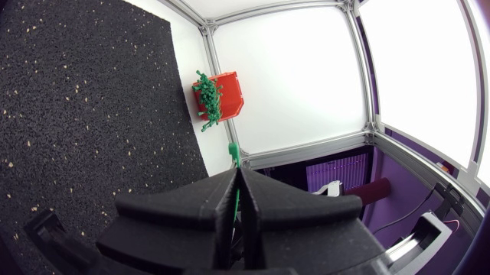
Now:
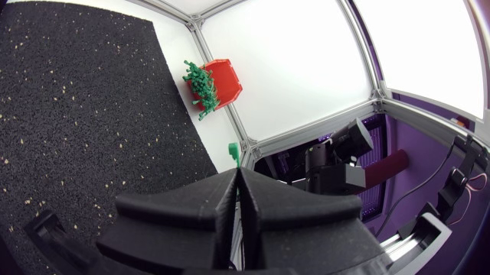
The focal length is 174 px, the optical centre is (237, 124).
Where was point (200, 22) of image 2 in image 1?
[213, 28]
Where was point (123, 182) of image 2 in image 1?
[129, 190]
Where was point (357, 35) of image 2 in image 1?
[362, 65]
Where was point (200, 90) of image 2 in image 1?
[208, 103]
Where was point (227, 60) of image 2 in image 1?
[234, 73]
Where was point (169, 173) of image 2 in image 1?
[170, 181]
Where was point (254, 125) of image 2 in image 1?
[249, 138]
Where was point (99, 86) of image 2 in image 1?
[113, 89]
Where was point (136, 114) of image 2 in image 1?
[146, 121]
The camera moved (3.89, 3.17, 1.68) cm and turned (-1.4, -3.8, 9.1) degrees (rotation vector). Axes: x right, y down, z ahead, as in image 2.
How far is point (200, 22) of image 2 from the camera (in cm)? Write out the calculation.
In image 1: (213, 28)
Lens distortion: too large to triangulate
Depth ≈ 72.6 cm
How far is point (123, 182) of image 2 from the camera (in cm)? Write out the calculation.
In image 1: (129, 190)
Lens distortion: too large to triangulate
Depth ≈ 21.0 cm
